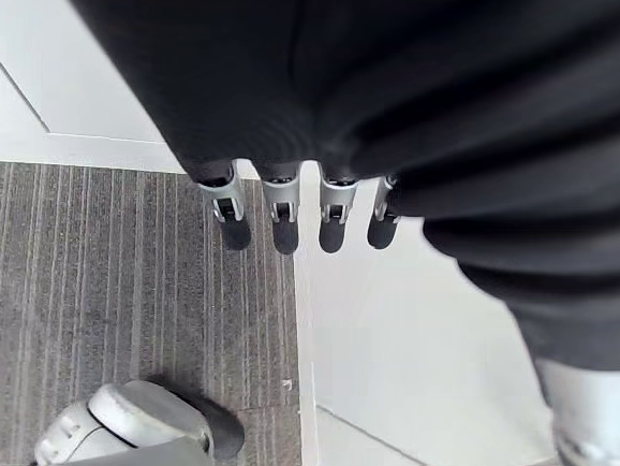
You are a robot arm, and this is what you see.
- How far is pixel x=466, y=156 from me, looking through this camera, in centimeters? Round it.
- 6 centimeters
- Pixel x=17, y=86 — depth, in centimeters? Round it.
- 41 centimeters
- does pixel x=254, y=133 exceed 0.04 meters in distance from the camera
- yes
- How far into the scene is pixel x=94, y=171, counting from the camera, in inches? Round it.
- 24 inches
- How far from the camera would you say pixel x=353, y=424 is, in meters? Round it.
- 0.37 meters
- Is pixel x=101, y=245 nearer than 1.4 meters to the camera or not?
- yes
